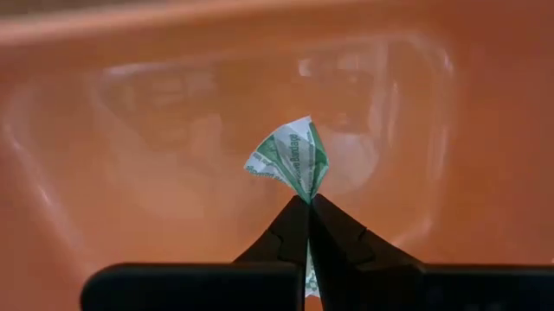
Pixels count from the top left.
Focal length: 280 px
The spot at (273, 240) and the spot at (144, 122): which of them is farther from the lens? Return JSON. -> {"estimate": "spot at (144, 122)"}
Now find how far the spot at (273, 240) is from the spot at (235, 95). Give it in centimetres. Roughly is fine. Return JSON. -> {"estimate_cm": 6}
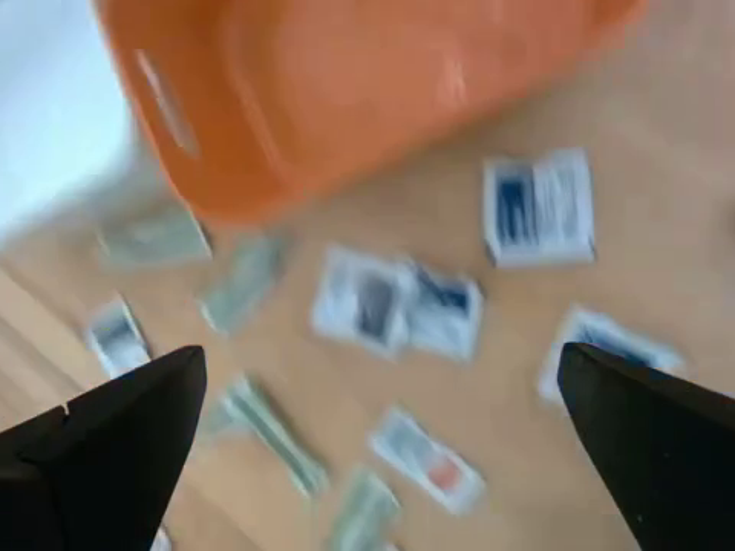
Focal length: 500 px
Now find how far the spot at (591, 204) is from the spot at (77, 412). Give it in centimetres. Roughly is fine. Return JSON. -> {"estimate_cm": 23}
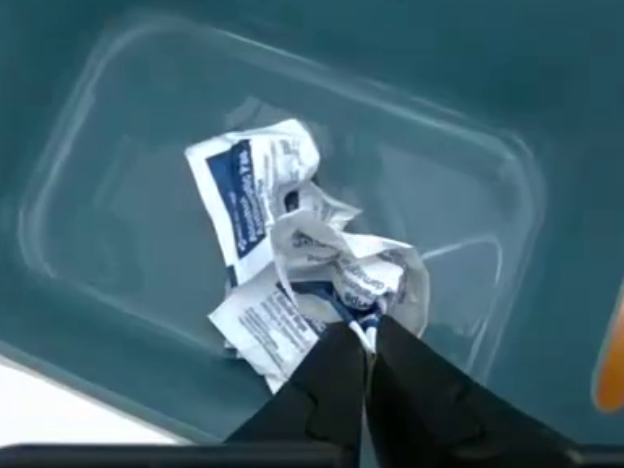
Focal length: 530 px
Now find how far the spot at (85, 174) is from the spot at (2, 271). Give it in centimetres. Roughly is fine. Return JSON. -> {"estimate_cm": 4}
